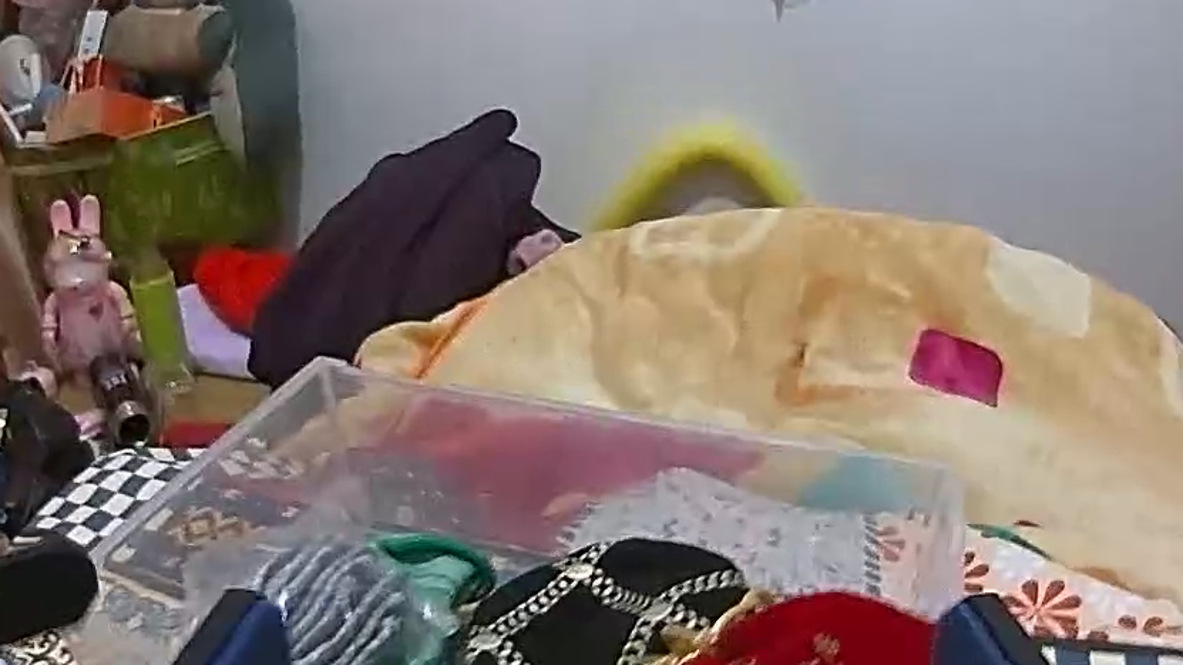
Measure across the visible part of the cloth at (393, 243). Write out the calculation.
True span ~ 36.7 cm
Endpoints: (259, 309), (537, 174)
Apparent span = sqrt((537 - 259)**2 + (309 - 174)**2) = 309 px
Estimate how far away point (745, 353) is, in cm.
78.2
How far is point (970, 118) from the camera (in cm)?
140.7
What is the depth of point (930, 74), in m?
1.40
